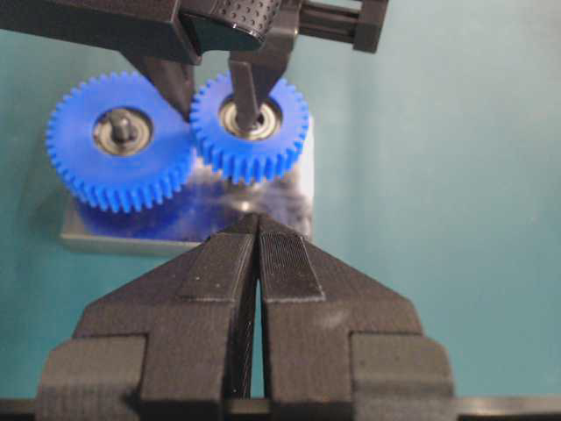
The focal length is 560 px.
Is the spot at pixel 258,128 in excess of 20 centimeters from the lens? yes
Is the spot at pixel 503,19 in excess of 80 centimeters from the lens? no
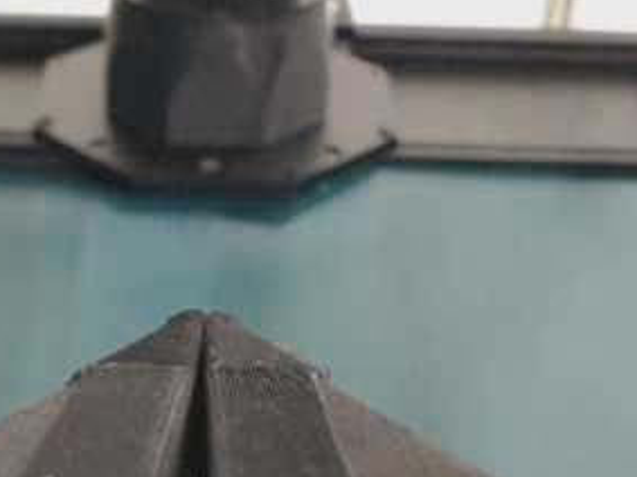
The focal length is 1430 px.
Is the spot at pixel 613,442 in excess of 100 centimeters from the lens? no
Is the spot at pixel 626,462 in excess of 40 centimeters from the lens? yes
